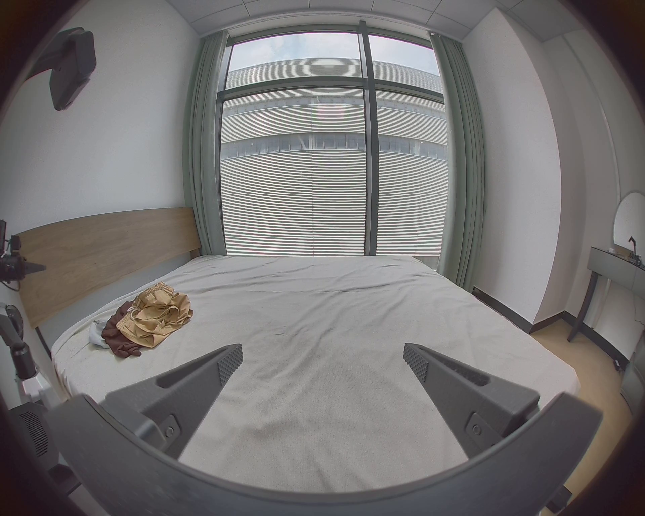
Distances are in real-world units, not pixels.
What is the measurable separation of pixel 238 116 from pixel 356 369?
2.110 metres

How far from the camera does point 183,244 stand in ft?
4.096

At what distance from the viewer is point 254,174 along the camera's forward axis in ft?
4.763

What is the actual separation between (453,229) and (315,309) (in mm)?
1428

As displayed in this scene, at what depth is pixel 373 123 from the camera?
121.5 centimetres

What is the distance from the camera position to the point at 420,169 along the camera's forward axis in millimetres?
1335

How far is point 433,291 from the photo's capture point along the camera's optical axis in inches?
30.77

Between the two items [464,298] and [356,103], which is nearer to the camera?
[464,298]

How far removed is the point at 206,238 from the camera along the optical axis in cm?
143.7

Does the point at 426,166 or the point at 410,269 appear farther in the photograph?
the point at 426,166

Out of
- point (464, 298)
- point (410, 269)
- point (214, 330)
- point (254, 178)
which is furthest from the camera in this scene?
point (254, 178)

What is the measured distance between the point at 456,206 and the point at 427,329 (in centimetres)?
131.4

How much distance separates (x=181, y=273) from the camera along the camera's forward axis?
101.7 cm

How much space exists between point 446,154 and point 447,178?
24.7cm

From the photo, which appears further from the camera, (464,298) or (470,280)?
(470,280)

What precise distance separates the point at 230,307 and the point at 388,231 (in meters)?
1.349

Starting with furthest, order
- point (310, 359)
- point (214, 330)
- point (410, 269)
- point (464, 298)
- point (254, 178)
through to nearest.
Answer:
point (254, 178)
point (410, 269)
point (464, 298)
point (214, 330)
point (310, 359)

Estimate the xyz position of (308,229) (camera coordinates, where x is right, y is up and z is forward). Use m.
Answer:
(-0.131, 0.261, 1.583)

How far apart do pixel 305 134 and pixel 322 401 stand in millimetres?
1788

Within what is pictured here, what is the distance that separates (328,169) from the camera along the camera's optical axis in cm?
145.3

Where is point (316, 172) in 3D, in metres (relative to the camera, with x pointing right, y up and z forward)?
(-0.049, 0.769, 1.457)

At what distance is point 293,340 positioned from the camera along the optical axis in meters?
0.503

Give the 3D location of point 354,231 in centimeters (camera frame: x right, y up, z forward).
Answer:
(30.0, 24.6, 159.6)
